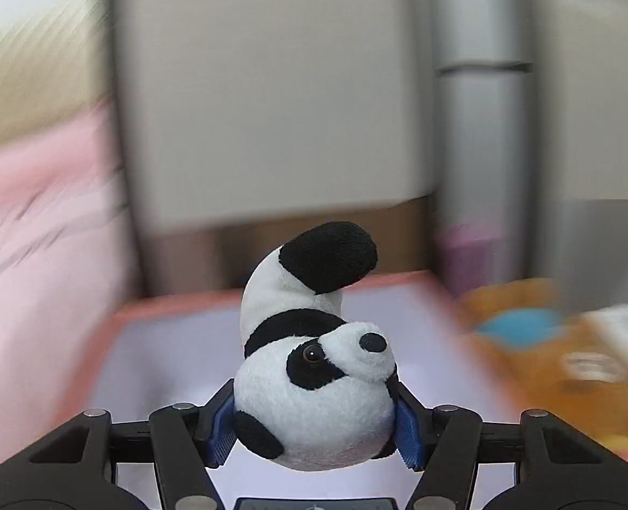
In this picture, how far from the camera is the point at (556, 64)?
Around 36.9 centimeters.
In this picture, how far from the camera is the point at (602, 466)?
Around 5.7 centimeters.
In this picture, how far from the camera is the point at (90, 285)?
Around 34.6 centimeters.
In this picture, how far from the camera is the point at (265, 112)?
Around 36.9 centimeters.
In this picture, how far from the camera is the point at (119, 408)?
Around 29.6 centimeters.
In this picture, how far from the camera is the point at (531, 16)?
Around 35.2 centimeters.
